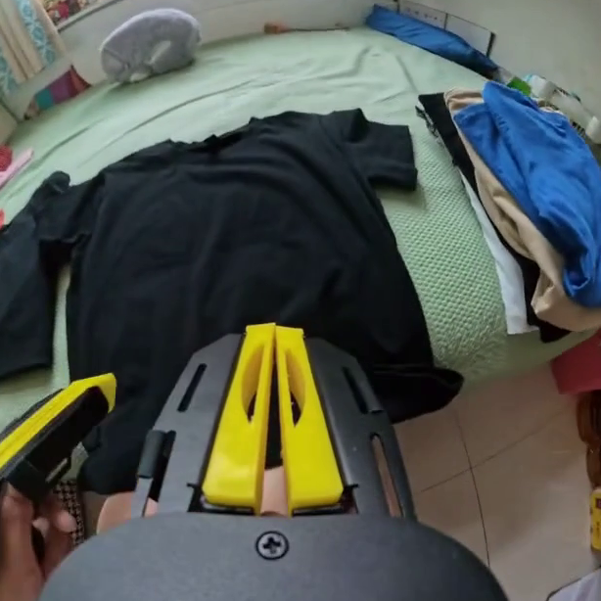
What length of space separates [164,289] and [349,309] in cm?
22.0

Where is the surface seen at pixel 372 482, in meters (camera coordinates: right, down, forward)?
(0.019, 0.044, 0.057)

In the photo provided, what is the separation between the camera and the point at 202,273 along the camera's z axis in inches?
12.55

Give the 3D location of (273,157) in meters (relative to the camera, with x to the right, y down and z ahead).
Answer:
(-0.039, -0.223, 0.398)

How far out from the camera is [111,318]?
0.298 metres

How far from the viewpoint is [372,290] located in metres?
0.286

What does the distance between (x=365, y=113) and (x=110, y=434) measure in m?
0.659

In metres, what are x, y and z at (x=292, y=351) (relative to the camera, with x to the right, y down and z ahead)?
(-0.003, 0.019, 0.101)

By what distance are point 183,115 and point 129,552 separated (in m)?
0.727

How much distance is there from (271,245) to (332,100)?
41.1cm

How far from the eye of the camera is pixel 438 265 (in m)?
0.304

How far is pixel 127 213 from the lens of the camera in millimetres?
371

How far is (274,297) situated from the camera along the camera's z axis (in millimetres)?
296

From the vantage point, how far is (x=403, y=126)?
0.423 m

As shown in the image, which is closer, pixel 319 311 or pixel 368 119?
pixel 319 311

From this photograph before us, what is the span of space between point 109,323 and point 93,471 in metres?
0.182

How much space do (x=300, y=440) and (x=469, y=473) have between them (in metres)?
0.838

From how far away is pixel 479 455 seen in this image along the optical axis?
0.614m

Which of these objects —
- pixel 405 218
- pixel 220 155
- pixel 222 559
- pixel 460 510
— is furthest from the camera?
pixel 460 510

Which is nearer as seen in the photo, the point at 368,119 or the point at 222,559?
the point at 222,559

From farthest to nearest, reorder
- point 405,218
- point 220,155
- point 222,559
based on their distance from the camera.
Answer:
point 220,155 → point 405,218 → point 222,559

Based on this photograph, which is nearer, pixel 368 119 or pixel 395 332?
pixel 395 332

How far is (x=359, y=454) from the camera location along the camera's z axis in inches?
2.51
